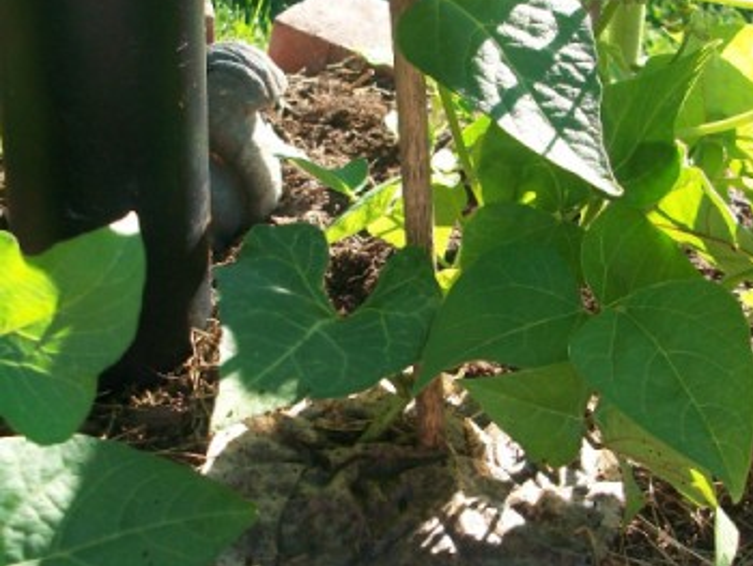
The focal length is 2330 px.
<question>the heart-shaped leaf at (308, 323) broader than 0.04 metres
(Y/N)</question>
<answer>Y</answer>
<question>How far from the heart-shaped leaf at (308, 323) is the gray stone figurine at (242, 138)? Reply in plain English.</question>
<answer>Roughly 0.35 metres in a straight line.</answer>
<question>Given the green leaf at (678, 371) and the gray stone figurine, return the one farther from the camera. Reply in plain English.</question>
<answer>The farther one is the gray stone figurine.</answer>
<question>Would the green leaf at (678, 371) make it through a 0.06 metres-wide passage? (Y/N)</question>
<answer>N</answer>
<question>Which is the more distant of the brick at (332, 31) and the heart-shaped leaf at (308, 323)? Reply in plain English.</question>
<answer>The farther one is the brick.</answer>
